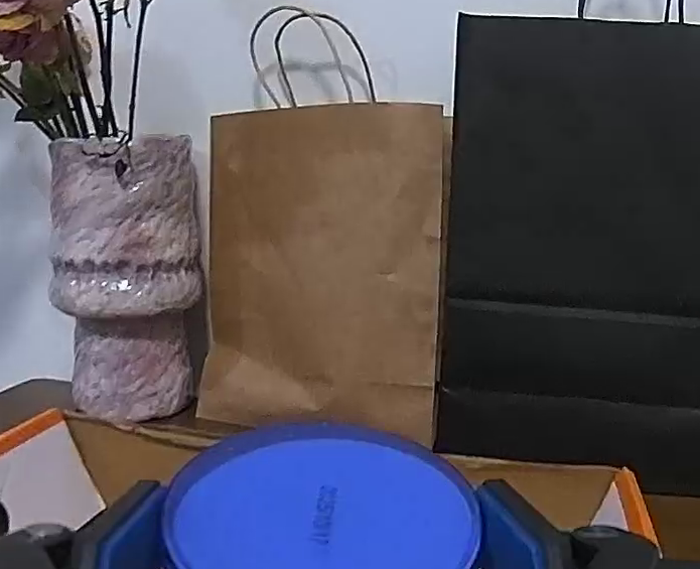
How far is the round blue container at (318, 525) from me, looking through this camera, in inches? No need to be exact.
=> 5 in.
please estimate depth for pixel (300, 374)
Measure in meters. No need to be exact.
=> Somewhere near 0.61 m.
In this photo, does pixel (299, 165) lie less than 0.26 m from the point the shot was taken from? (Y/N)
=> N.
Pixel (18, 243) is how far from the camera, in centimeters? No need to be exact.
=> I'd say 76 cm.
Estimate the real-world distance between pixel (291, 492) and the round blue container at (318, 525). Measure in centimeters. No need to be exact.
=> ~1 cm
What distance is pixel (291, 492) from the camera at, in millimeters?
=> Approximately 132 mm.
